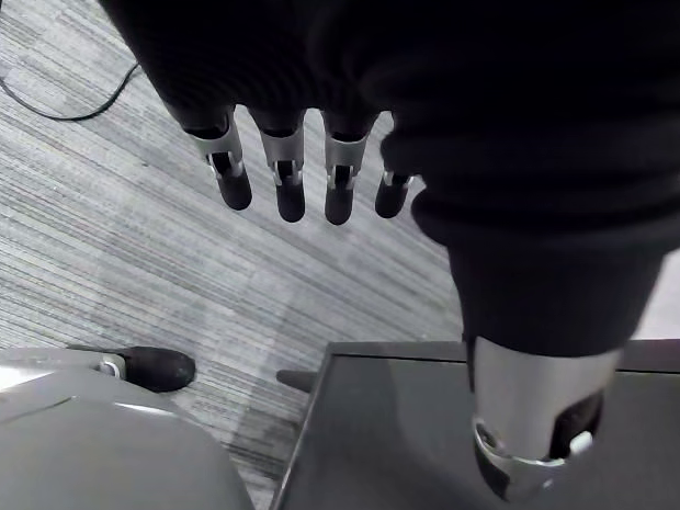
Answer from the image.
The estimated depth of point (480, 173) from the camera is 4 centimeters.
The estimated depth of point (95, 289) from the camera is 52 centimeters.
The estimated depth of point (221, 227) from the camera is 62 centimeters.
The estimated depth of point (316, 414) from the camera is 37 centimeters.
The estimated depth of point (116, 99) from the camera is 58 centimeters.
